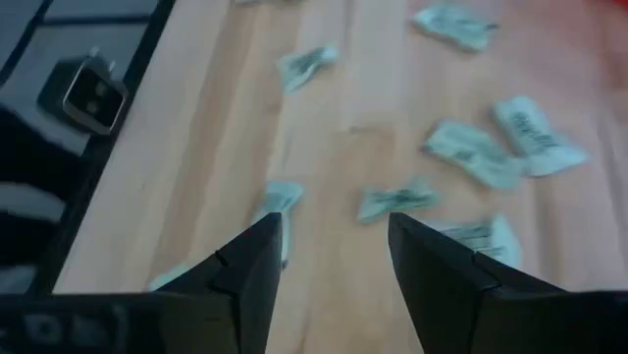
The estimated depth of the point at (58,210) from the camera is 10 inches.
Measured from the camera, the point at (333,155) is 9 inches away.
The camera depth at the point at (322,247) is 8 inches.
The depth of the point at (233,218) is 9 inches.
The distance between the lens and the point at (323,138) is 9 inches.
As the crow flies, the point at (233,218) to the point at (323,138) is 3 inches.
When the point at (592,273) and the point at (209,329) are compared by camera distance, the farther is the point at (592,273).
